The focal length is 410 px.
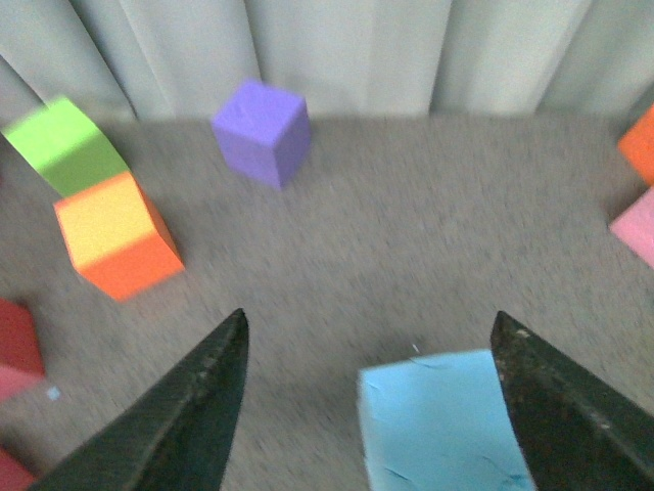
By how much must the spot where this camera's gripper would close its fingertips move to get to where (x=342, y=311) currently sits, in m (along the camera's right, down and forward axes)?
(0.003, 0.029, 0.219)

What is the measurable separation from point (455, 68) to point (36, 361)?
1.404 feet

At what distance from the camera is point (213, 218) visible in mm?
358

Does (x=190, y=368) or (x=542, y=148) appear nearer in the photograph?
(x=190, y=368)

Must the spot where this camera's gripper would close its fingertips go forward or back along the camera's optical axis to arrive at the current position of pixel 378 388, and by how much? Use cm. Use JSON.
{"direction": "forward", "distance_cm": 7.6}

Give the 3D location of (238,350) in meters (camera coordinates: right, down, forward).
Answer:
(-0.020, 0.022, 0.092)

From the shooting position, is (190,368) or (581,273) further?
(581,273)

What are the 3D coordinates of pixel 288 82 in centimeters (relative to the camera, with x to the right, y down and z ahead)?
(-3.6, -16.3, 39.3)

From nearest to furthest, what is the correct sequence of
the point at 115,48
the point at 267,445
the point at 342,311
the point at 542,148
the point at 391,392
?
the point at 391,392 → the point at 267,445 → the point at 342,311 → the point at 115,48 → the point at 542,148

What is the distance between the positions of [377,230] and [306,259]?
0.067m

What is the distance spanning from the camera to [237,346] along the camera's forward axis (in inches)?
3.51

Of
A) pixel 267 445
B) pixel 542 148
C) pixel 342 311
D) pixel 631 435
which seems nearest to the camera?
pixel 631 435

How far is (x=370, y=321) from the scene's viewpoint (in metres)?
0.317

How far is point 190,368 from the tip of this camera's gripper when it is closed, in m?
0.044

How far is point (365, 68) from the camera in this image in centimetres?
37.1

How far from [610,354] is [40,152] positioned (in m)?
0.469

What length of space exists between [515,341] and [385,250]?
0.851 ft

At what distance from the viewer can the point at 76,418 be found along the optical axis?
0.919 feet

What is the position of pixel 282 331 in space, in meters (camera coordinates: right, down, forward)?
(-0.034, 0.061, 0.313)

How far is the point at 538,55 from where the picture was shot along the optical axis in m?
0.350

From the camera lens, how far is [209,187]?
0.372 meters

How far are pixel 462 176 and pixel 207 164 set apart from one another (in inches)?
9.44

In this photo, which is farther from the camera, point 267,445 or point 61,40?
point 61,40

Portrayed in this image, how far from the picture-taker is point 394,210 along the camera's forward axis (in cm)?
36.5

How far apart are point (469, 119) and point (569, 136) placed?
0.330 ft

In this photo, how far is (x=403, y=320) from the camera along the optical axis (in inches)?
12.52

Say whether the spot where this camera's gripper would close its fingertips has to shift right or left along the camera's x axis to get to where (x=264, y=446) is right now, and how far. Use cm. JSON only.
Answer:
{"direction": "left", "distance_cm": 5.3}
